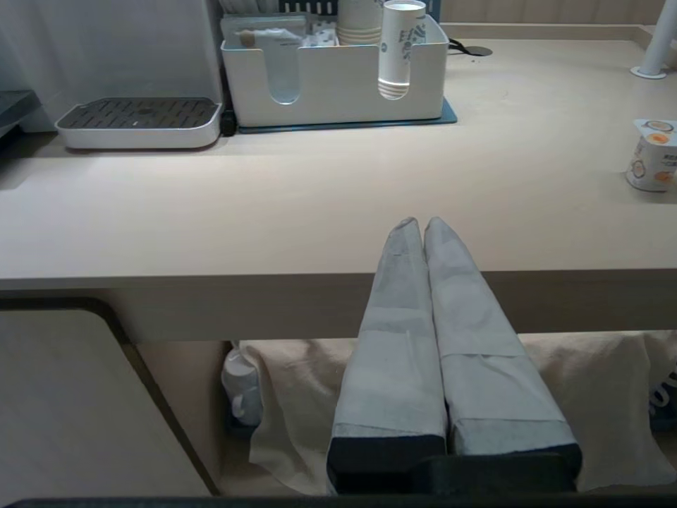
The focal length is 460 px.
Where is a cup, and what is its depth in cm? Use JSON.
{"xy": [399, 32], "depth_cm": 55.8}
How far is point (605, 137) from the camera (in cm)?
60.7
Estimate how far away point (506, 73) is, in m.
0.777
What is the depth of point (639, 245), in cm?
44.1
